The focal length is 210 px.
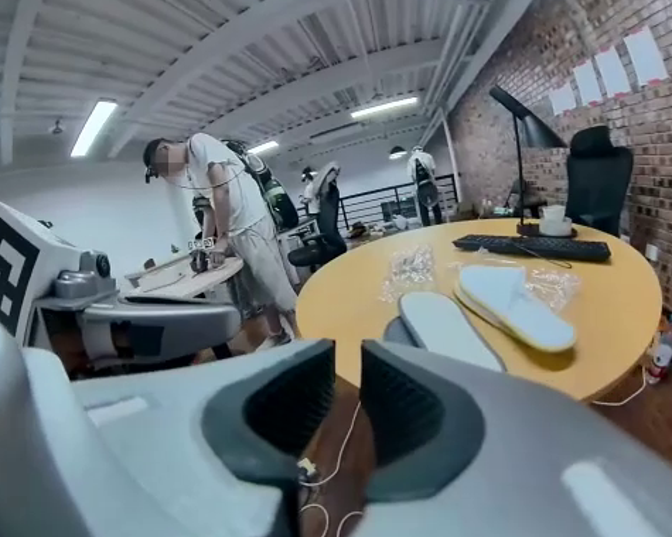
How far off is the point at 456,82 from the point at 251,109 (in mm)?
3748

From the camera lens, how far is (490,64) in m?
1.567

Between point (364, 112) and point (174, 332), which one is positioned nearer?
point (174, 332)

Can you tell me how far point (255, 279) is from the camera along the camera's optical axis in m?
1.450

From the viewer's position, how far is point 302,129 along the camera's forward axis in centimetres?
435.3

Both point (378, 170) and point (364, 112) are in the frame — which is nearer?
point (364, 112)

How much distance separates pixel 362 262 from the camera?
2.563 feet

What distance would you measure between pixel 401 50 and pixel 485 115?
1604mm

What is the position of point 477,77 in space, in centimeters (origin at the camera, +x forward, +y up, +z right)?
(198.2, 274.3, 207.2)

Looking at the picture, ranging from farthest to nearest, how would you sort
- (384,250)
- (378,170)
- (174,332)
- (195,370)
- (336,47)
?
(378,170), (336,47), (384,250), (174,332), (195,370)

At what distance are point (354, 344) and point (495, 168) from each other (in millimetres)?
3574

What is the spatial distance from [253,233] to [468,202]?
177.94 inches

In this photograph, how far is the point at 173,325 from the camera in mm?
119

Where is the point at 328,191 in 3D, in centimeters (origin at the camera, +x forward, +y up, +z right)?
(200.5, 75.4, -7.5)

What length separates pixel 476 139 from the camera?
282.8 centimetres

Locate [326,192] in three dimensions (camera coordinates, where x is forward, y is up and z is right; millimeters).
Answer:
(2014, 742, -103)

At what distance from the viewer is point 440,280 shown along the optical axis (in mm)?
494

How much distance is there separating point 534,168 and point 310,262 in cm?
267.2

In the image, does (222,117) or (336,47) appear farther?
(222,117)

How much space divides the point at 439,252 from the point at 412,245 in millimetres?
160

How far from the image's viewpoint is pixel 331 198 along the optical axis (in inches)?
79.23

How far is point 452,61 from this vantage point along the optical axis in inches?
74.81

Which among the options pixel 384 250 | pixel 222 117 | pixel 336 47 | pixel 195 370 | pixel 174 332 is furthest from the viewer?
pixel 222 117
